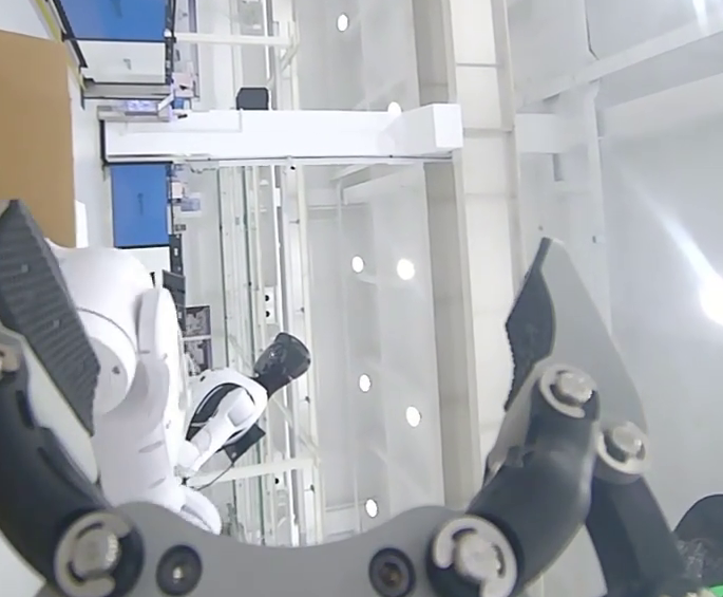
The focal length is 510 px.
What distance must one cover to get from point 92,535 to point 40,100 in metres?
0.414

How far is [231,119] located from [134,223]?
190.1cm

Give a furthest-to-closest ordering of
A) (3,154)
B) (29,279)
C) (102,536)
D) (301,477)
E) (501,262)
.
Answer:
(301,477) → (501,262) → (3,154) → (29,279) → (102,536)

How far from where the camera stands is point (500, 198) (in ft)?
16.748

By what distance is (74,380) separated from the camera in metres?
0.093

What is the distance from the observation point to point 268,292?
22.342ft

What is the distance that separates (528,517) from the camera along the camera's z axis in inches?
2.89

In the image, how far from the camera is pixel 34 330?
82mm

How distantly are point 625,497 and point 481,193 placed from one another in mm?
5185

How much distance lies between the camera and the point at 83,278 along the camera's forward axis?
1.031 feet

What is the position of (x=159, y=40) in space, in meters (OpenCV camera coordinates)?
(-1.838, -2.370, 4.165)

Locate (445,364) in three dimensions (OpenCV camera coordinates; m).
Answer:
(0.863, 0.662, 5.613)

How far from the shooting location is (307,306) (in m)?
6.812

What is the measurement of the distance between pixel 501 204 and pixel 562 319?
207.27 inches

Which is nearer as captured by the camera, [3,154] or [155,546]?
[155,546]

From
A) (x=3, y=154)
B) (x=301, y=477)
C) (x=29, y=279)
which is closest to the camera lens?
(x=29, y=279)

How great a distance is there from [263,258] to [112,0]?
12.523ft

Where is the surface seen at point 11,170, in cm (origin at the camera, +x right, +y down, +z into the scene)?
(-27.3, -9.6, 34.7)

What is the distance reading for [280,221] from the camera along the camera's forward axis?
264.25 inches

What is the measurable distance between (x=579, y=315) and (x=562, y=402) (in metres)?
0.026

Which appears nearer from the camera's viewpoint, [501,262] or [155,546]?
[155,546]

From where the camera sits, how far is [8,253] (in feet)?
0.276

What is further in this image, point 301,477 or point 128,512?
point 301,477
